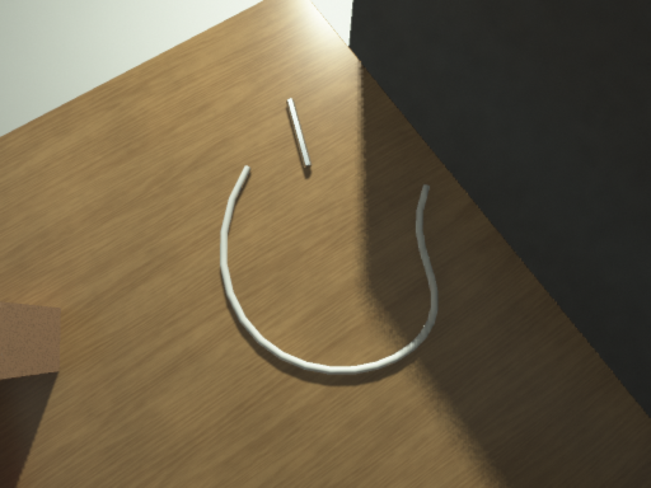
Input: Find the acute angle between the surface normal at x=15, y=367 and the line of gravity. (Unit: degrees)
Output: 90°
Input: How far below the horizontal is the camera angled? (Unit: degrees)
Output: 76°
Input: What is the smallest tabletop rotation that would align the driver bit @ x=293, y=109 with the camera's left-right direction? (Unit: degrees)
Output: 75°
